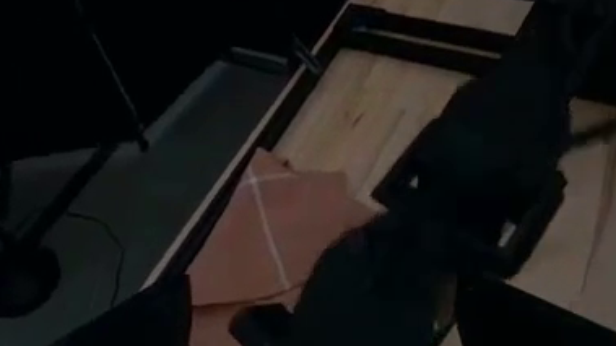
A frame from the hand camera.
measured depth of the surface at (184, 190) = 1.757 m
the surface at (587, 192) z distance from camera = 0.610 m
camera range gap the surface at (17, 289) over the surface at (361, 142) = 0.816 m
depth of the surface at (93, 250) = 1.637 m
camera depth of the surface at (493, 30) = 0.806 m
